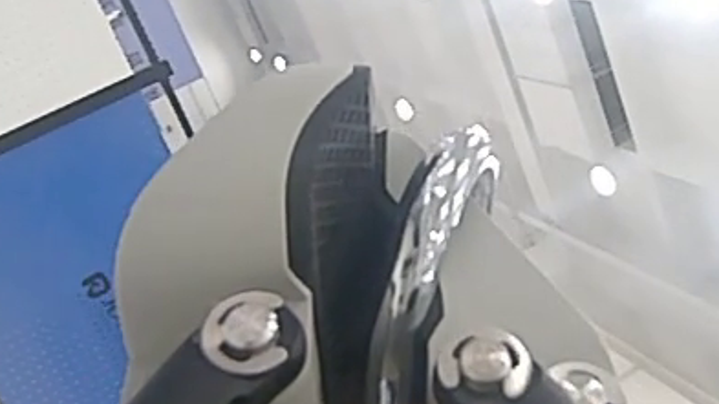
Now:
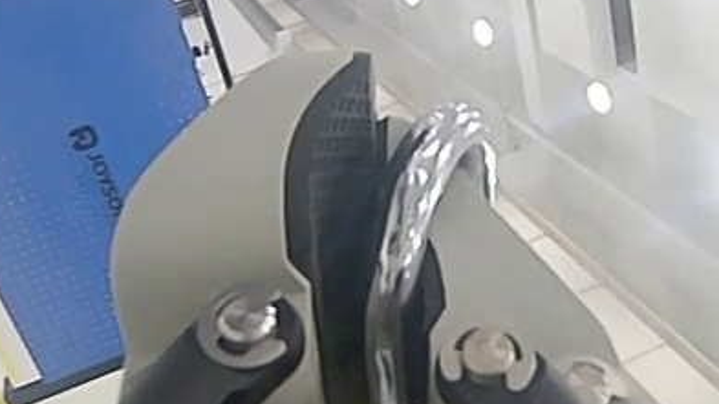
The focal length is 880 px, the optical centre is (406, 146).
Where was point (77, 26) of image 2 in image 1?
[81, 180]
